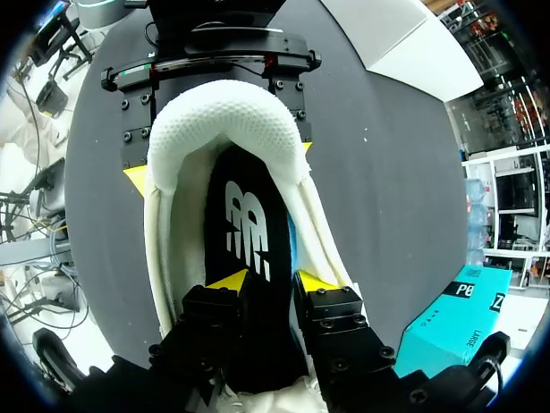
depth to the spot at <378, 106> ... 20.0 centimeters
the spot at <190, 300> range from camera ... 7.1 centimeters
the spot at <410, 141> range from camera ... 21.3 centimeters
